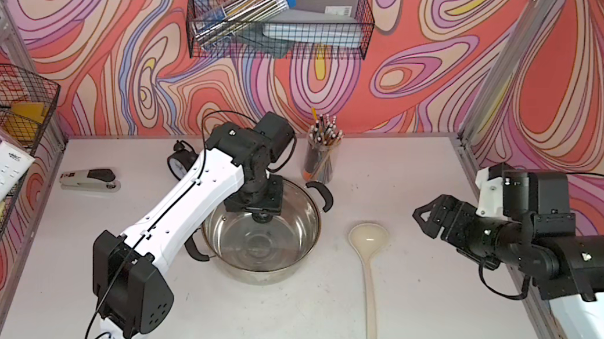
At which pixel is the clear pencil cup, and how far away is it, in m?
(324, 132), 1.006 m
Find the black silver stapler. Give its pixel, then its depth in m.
(90, 178), 1.084 m
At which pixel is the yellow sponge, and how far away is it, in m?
(25, 118), 0.790 m
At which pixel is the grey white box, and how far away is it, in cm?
(315, 18), 89.1 cm
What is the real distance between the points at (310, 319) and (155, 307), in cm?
45.8
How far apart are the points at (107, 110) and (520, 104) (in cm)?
107.3
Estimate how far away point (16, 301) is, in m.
0.930
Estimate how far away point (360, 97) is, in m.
1.168
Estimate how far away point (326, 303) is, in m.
0.913
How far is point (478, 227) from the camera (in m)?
0.595
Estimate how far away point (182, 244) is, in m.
0.552
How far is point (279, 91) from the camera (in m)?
1.159
